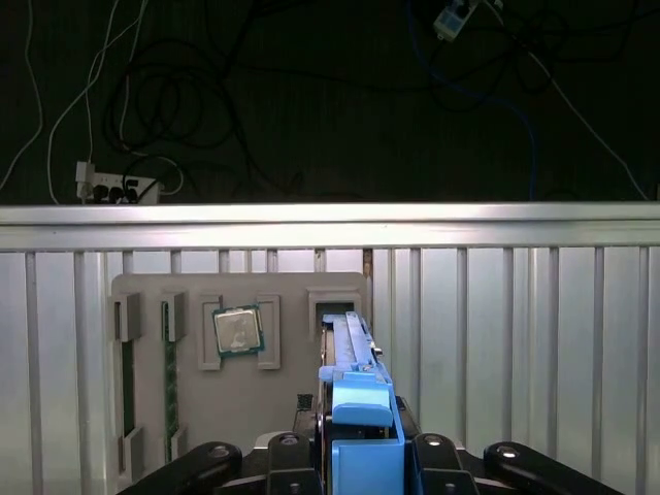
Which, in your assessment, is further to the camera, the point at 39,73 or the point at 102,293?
the point at 39,73

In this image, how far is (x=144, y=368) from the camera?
1.072ft

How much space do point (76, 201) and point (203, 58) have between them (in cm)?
54.6

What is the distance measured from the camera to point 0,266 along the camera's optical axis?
1.095 feet

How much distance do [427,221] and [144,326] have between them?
0.246 meters

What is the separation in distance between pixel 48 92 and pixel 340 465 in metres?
1.411

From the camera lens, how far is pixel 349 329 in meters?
0.203

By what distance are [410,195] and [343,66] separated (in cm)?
41.4

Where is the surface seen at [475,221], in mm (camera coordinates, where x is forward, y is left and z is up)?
(344, -123, 27)

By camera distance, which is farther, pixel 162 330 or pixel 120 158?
pixel 120 158

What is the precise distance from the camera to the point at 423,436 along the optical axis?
4.44 inches

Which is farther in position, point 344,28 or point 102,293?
point 344,28

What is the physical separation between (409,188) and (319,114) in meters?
0.334

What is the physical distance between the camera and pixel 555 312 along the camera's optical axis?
34.9cm

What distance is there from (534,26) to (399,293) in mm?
1193

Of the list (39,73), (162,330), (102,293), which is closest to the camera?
(162,330)

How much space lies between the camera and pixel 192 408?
1.082 ft

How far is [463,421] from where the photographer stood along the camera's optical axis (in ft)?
1.146

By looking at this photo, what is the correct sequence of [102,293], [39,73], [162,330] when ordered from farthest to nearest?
[39,73] > [102,293] > [162,330]

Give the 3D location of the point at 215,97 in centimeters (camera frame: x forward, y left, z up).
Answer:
(115.3, 32.7, 44.2)

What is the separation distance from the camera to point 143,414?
0.328m

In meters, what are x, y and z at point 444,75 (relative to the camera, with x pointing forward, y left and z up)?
(1.167, -0.331, 0.510)

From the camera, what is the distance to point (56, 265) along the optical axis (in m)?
0.335
